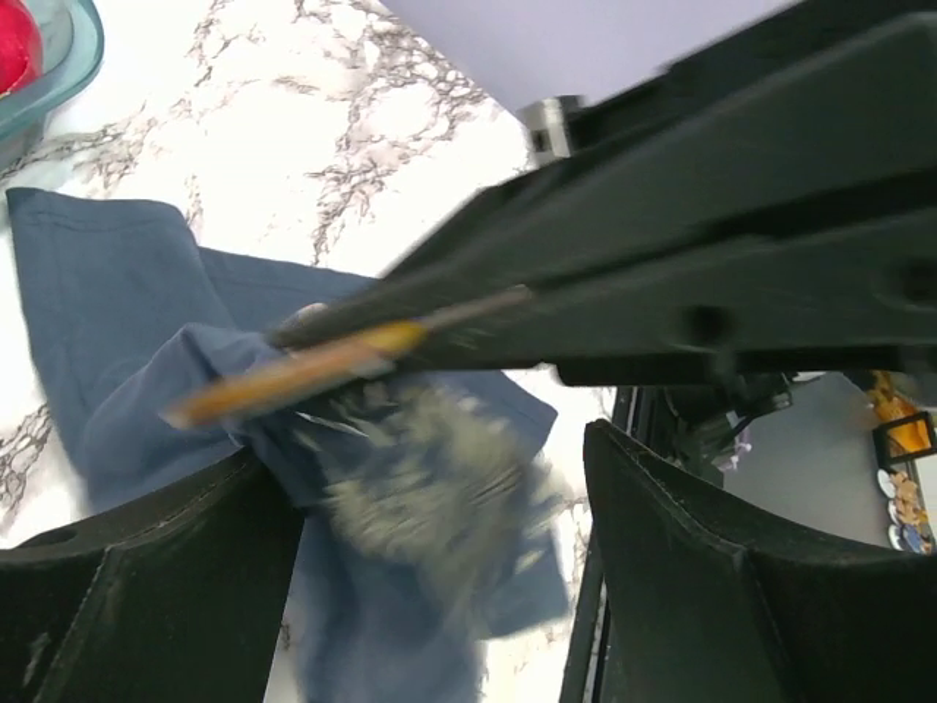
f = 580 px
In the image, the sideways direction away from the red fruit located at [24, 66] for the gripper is right.
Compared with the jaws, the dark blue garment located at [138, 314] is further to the left in the image.
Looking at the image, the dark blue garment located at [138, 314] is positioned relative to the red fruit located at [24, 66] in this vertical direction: down.
